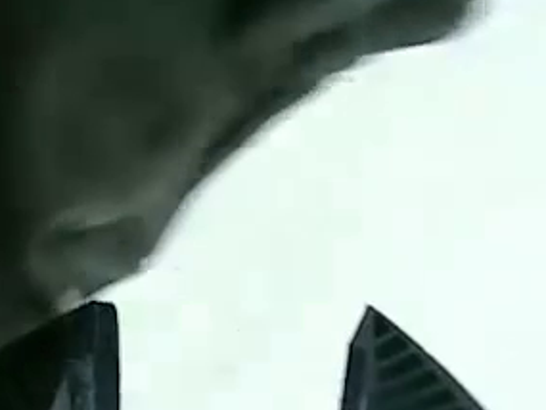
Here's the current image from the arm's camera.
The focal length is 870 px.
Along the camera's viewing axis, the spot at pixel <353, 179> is 182 mm out.
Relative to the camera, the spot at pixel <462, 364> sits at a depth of 208 mm.
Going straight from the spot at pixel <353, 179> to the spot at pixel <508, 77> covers 37 mm.
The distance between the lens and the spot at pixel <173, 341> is 181 mm.
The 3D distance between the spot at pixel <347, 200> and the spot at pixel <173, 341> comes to 46 mm.
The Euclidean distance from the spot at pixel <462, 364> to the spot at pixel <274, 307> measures 49 mm.
